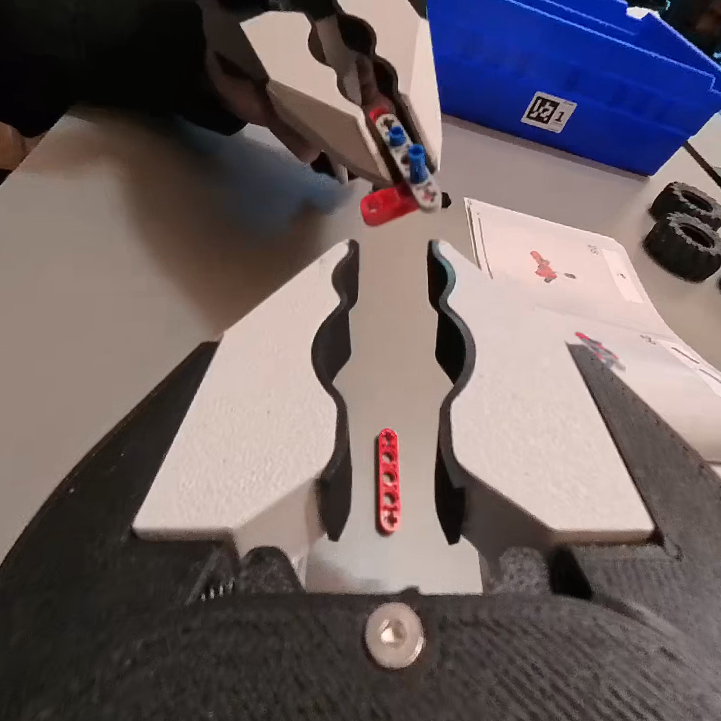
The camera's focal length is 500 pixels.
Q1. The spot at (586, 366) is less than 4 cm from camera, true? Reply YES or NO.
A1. NO

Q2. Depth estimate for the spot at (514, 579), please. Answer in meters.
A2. 0.061 m

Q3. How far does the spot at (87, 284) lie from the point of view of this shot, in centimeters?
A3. 21.5 cm

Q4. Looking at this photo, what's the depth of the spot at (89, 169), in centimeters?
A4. 25.5 cm

